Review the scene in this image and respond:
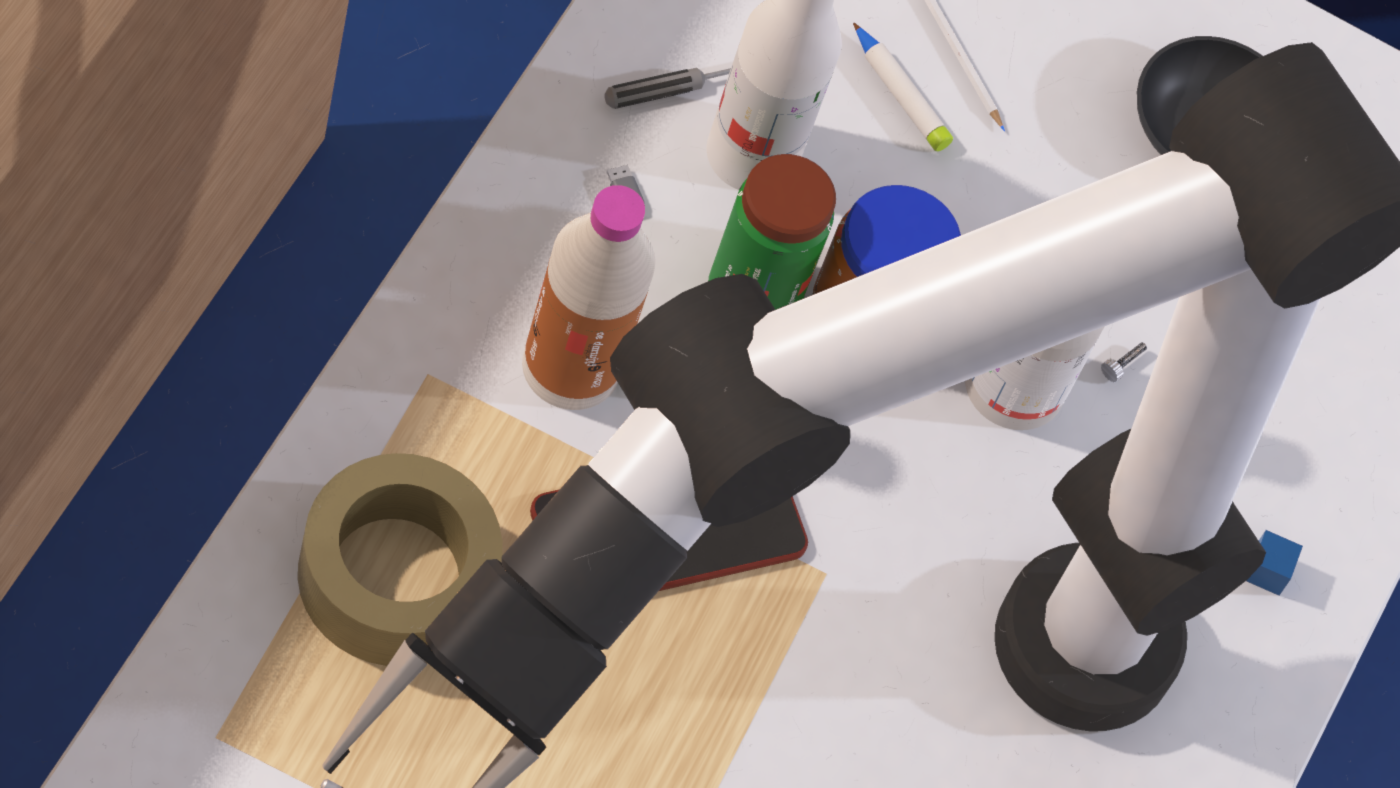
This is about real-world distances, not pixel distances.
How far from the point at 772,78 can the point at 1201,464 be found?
1.459 ft

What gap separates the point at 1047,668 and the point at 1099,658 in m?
0.034

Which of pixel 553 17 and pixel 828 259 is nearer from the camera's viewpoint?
pixel 828 259

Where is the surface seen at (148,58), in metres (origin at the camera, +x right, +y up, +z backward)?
(-0.380, 0.231, -2.906)

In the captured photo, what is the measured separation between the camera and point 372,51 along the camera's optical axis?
143.48 inches

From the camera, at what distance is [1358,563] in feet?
8.586

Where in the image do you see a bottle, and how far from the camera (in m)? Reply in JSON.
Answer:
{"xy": [589, 301], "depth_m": 2.454}

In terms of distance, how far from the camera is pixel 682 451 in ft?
6.769

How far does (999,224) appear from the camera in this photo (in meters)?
2.036

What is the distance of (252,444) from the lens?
135.92 inches

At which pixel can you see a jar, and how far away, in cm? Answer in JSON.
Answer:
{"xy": [778, 227], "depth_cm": 251.1}

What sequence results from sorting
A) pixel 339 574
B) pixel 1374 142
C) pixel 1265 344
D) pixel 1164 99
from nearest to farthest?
pixel 1374 142 → pixel 1265 344 → pixel 339 574 → pixel 1164 99

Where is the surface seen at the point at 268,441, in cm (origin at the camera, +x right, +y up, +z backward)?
(-35.3, -3.9, -345.6)

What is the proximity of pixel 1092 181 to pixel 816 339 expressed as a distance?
70.2cm

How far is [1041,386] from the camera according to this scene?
8.425ft

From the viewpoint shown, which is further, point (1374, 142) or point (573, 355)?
point (573, 355)

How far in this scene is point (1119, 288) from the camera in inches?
78.89

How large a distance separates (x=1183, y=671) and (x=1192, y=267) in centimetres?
61.5

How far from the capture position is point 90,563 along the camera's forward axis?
338.0 centimetres
